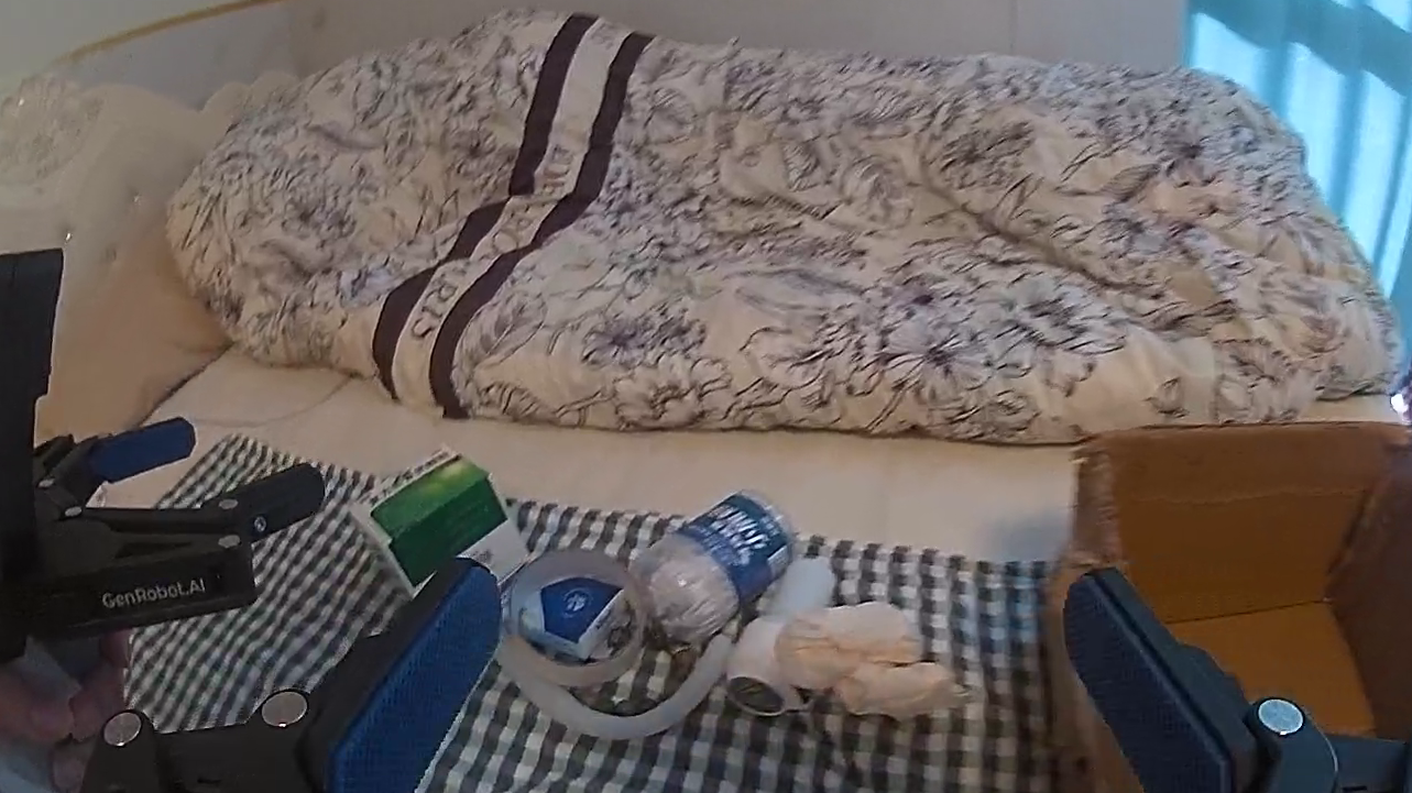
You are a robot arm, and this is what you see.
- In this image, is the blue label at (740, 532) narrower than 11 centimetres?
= Yes
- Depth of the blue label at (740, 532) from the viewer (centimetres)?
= 37.7
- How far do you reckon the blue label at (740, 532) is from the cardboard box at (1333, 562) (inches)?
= 14.4
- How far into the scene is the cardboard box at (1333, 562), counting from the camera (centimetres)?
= 29.9
